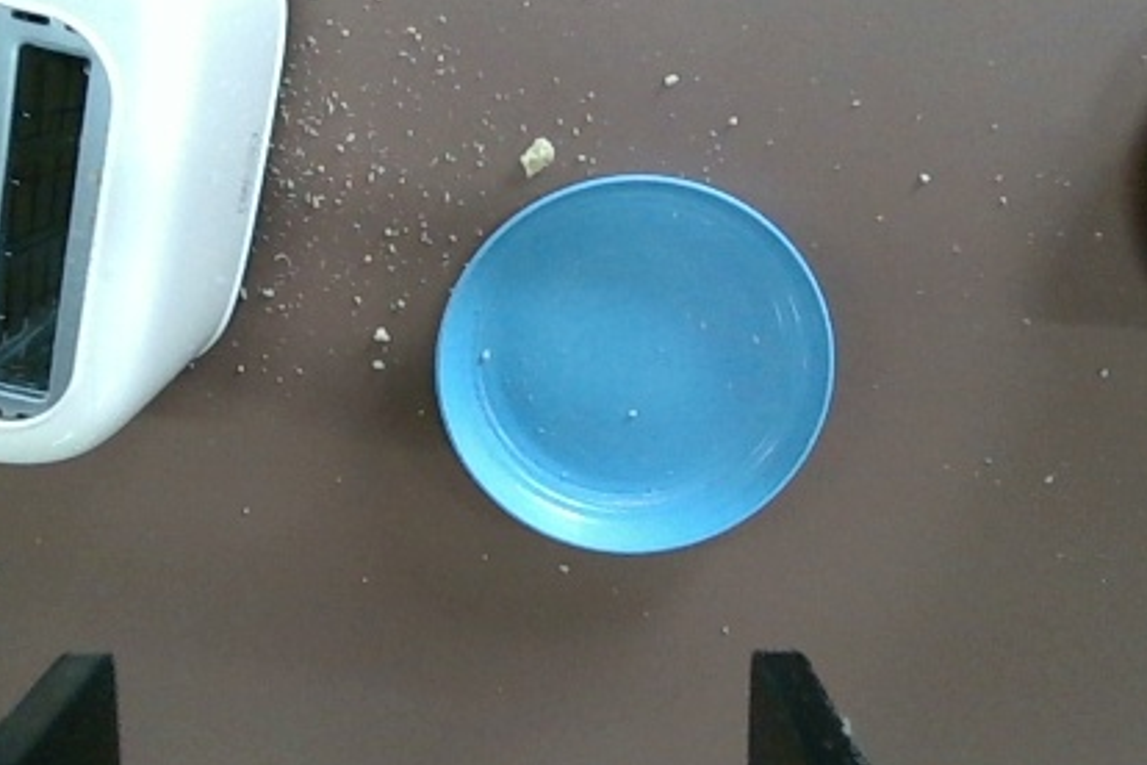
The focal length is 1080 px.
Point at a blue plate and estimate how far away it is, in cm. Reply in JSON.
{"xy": [635, 356], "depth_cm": 55.1}
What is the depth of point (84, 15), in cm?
35.9
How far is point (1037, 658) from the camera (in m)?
0.60
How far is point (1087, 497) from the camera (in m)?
0.57
